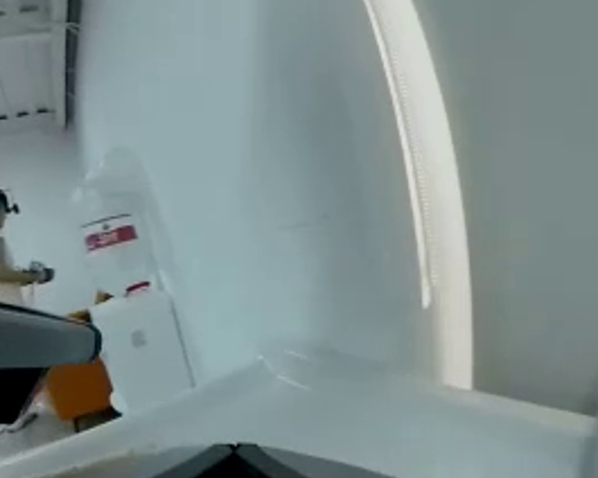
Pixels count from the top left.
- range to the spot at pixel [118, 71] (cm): 119.2
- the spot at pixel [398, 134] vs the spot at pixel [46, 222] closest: spot at pixel [398, 134]
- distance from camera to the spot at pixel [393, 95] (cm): 44.5
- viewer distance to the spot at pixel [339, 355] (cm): 47.7
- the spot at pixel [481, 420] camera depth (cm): 28.5
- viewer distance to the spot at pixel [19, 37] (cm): 177.7
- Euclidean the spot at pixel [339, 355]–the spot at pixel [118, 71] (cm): 135.1
